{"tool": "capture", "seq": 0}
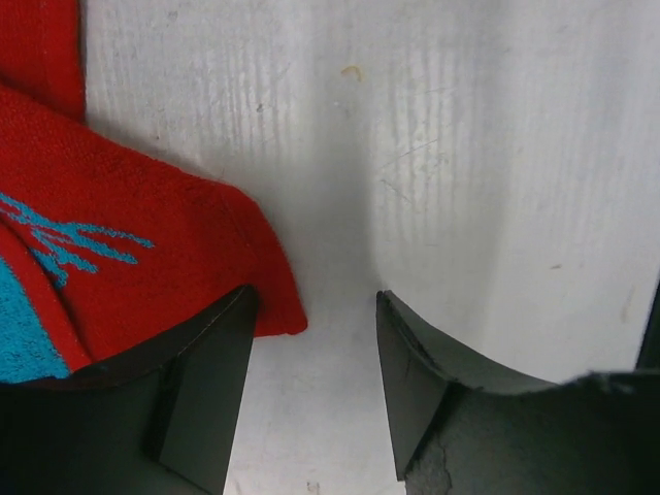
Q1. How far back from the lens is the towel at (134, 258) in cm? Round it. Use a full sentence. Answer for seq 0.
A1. Seen from the camera, the towel at (134, 258) lies at a depth of 14 cm.

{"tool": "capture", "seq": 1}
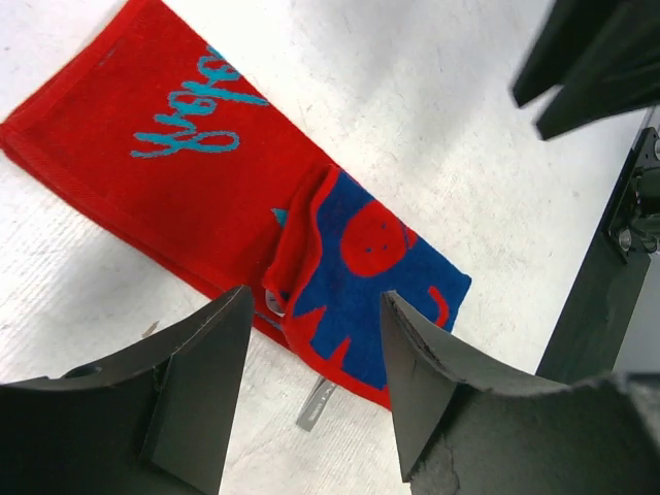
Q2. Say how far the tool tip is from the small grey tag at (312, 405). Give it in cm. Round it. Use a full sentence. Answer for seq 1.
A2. Measured from the fingertips, the small grey tag at (312, 405) is 17 cm away.

